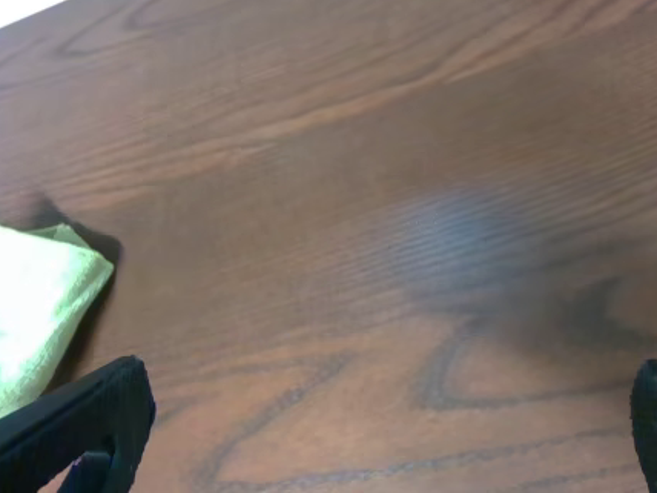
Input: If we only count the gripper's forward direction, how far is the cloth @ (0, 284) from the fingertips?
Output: 23.9 cm
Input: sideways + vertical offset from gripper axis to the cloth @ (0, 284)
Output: Left by 28.7 cm, then down by 12.9 cm
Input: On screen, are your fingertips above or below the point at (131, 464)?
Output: Above
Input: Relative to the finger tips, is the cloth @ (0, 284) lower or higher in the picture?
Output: Higher
